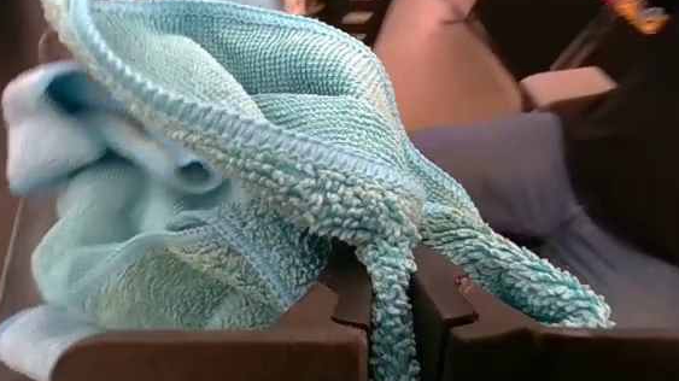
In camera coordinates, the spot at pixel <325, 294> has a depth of 6.9 cm.
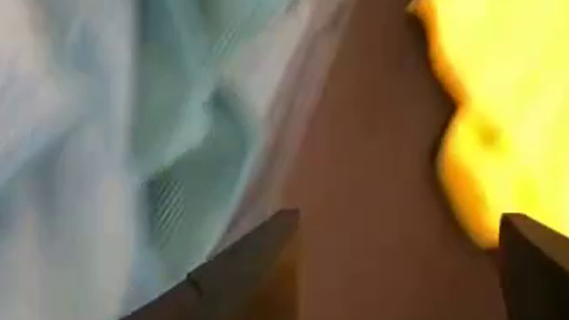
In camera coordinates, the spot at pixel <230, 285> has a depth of 7.4 cm.
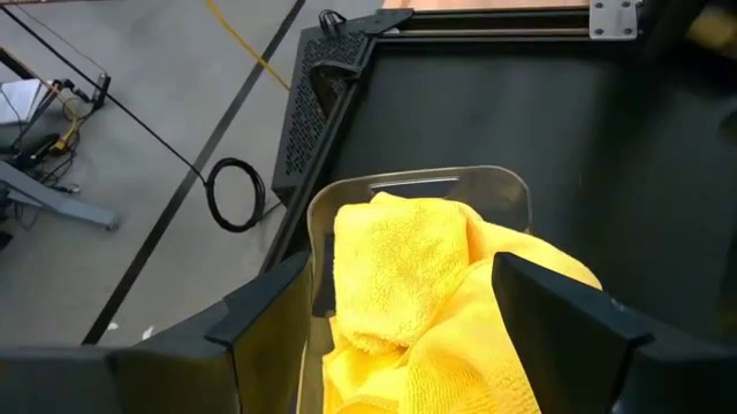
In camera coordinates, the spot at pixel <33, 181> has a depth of 155.3 cm.
